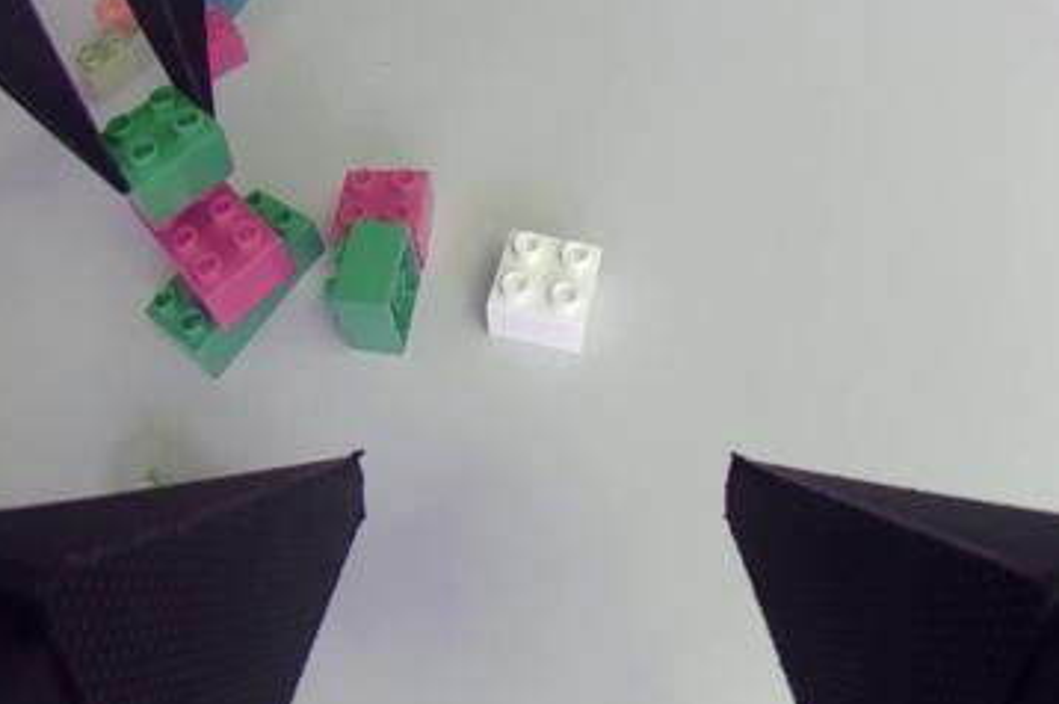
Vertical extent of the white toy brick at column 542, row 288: 0.9 inches
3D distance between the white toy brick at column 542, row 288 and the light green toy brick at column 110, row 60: 10.4 inches
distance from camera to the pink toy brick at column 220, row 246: 7.5 inches
